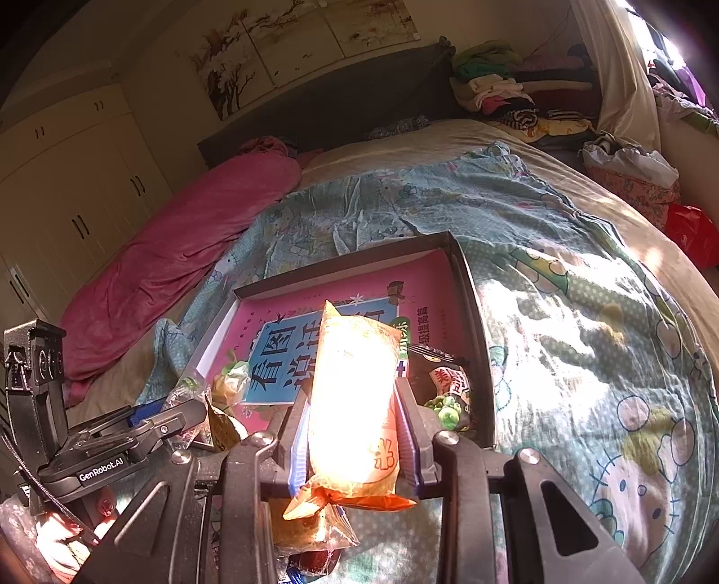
If I'm looking through this camera, how far away is the spot at pixel [203, 316]? Round it. It's 42 centimetres away.
If I'm looking through this camera, how far away is the spot at pixel [312, 129]? Round it. It's 168 centimetres away.
If I'm looking through this camera, how far away is the spot at pixel [160, 350]? Round it. It's 35 centimetres away.
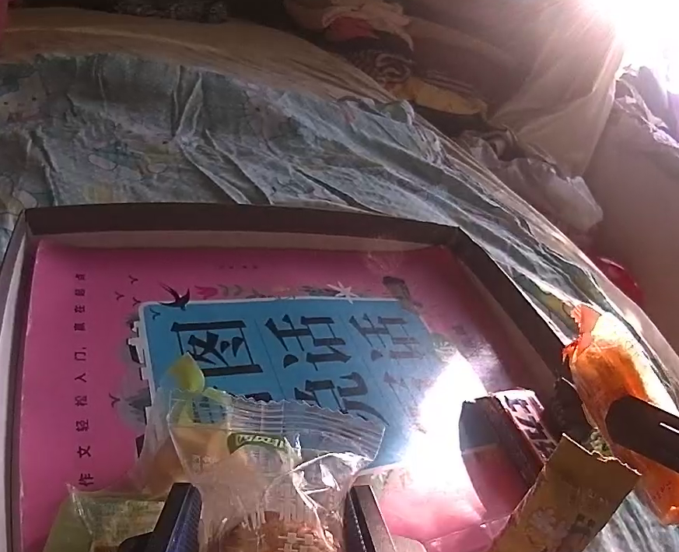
If I'm looking through this camera, how far away is the spot at pixel [615, 158]? Round it. It's 160 centimetres away.
If I'm looking through this camera, how far away is the spot at pixel [180, 506]? Round it. It's 9 centimetres away.
If I'm looking through this camera, how far away is the spot at pixel [558, 308]? Round it. It's 37 centimetres away.
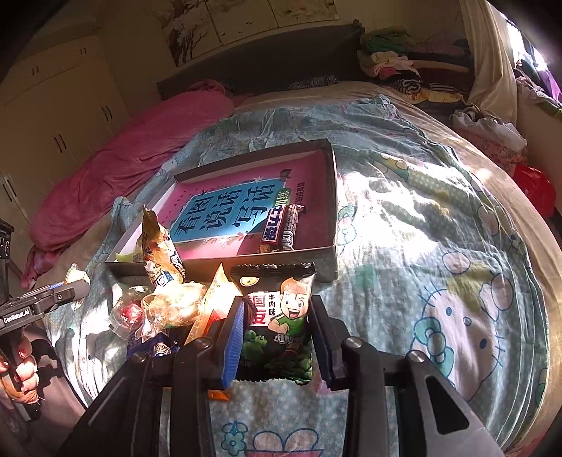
If I'm looking through this camera, how far away is the spot at pixel [298, 280]? Round it. It's 12 centimetres away.
If I'm looking through this camera, how far away is the spot at pixel [273, 68]? Round it. It's 145 centimetres away.
If I'm looking through this camera, how far away is the spot at pixel [400, 321]? Round it. It's 13 centimetres away.
